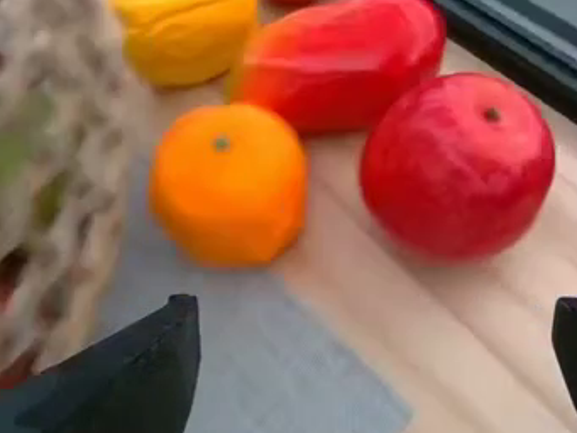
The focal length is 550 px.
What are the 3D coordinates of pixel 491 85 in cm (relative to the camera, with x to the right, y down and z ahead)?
(8.5, -5.4, 22.2)

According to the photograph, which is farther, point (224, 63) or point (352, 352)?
point (224, 63)

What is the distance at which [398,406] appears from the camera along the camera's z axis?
0.225m

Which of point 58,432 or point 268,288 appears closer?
point 58,432

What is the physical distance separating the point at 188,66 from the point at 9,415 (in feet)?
0.906

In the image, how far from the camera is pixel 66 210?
0.552 feet

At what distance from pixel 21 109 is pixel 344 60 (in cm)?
16.5

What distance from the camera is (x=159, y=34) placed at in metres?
0.296

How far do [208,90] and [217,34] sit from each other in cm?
3.7

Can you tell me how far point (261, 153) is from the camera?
242mm

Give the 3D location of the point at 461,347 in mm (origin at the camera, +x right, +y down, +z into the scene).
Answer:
(76, 58, 235)

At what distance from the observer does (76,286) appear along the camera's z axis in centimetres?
17.8

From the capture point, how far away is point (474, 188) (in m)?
0.206

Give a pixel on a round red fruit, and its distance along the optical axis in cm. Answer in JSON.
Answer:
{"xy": [456, 164], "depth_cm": 20.7}

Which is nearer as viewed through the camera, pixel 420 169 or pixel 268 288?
pixel 420 169

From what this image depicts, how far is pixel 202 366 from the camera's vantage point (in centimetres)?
24.4

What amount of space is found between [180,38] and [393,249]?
15.9 centimetres

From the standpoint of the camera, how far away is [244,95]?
0.277 m
